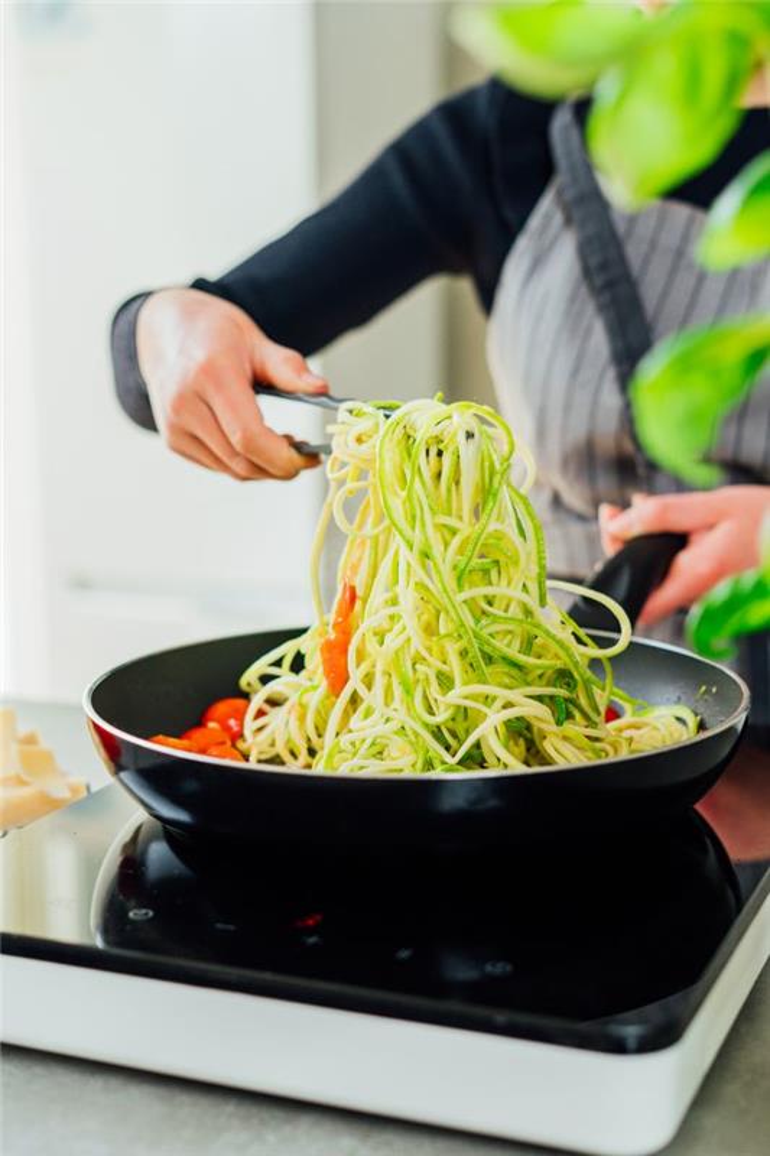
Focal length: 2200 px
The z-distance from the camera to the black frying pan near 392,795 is 32.9 inches.
